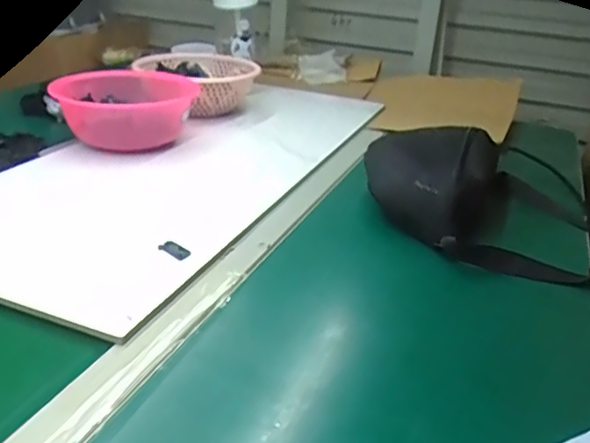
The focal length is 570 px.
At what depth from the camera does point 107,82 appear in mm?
864

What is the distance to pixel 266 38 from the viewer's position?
4.114ft

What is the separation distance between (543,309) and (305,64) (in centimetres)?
81.0

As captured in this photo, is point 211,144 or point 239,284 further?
point 211,144

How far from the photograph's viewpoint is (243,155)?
0.82m

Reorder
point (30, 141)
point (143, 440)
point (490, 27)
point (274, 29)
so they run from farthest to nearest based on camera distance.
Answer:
1. point (274, 29)
2. point (490, 27)
3. point (30, 141)
4. point (143, 440)

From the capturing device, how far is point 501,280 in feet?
1.83

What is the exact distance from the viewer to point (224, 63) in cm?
99.3

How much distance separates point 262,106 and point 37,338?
0.62 m

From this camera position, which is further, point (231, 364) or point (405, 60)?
point (405, 60)

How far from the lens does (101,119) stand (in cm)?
71.5

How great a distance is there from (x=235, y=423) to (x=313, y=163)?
16.83 inches

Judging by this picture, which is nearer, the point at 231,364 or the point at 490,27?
the point at 231,364

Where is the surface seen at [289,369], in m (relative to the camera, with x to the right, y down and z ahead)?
(-0.004, 0.107, 0.416)

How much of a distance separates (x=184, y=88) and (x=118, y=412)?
54.2 centimetres

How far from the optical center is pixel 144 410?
369 mm

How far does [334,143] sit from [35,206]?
38.8 cm

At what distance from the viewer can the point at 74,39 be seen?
1442mm

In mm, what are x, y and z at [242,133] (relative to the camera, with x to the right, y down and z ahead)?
(-81, -137, 889)

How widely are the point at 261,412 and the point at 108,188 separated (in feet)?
1.45

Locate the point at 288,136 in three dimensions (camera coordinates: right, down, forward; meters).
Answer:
(-0.010, -0.128, 0.863)

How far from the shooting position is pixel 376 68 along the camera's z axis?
1174mm

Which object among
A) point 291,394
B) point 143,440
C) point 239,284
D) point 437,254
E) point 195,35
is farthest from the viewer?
point 195,35
